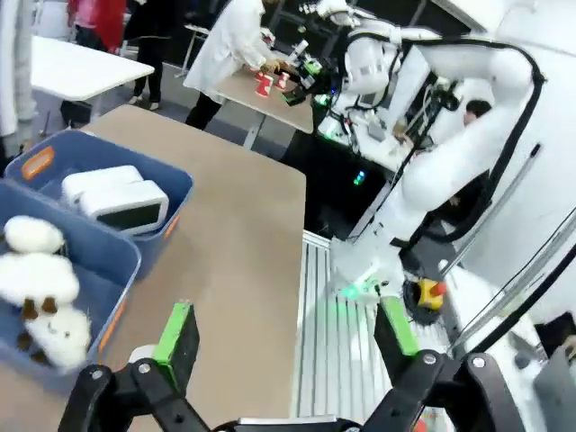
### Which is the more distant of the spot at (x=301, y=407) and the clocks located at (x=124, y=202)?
The spot at (x=301, y=407)

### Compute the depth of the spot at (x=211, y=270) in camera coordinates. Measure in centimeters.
51.6 cm

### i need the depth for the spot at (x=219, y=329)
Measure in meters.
0.436 m

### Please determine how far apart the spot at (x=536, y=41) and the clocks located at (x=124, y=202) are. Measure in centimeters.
371.3 cm

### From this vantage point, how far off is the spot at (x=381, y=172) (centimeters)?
192.9 cm

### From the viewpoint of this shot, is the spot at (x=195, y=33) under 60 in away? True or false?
False

